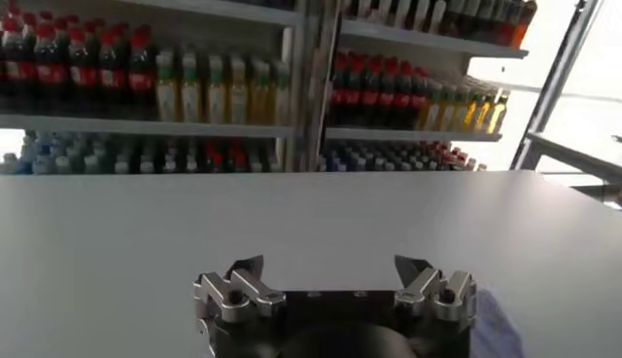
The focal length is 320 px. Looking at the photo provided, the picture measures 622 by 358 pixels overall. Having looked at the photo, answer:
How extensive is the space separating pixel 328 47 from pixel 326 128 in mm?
252

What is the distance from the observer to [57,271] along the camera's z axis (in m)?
0.329

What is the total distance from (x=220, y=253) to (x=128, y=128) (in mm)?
749

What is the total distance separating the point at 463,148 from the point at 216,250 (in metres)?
1.593

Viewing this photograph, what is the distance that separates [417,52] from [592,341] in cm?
143.3

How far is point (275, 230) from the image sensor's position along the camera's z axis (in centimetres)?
45.1

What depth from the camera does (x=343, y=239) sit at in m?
0.454

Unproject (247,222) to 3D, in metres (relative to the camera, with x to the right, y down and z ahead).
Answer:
(-0.091, 0.054, 0.458)

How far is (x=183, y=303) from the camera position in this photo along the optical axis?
1.047 ft

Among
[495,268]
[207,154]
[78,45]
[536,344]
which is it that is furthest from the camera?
[207,154]

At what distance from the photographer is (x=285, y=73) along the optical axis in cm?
105.2

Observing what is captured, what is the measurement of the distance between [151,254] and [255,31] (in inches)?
43.90

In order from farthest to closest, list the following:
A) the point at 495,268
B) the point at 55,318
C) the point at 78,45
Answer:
the point at 78,45
the point at 495,268
the point at 55,318

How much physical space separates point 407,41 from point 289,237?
0.970 metres

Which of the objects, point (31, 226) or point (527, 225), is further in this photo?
point (527, 225)

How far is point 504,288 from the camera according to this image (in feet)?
1.348

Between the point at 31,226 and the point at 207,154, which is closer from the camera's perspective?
the point at 31,226

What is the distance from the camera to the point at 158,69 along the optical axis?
933 mm

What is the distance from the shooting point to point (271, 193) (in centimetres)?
54.2

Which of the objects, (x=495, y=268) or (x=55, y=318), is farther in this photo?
(x=495, y=268)

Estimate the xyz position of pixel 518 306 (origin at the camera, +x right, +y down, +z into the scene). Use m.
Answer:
(0.251, 0.148, 0.383)

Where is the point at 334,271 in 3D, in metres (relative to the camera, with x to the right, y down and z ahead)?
(0.029, 0.107, 0.391)

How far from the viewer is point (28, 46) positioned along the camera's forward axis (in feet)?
2.691
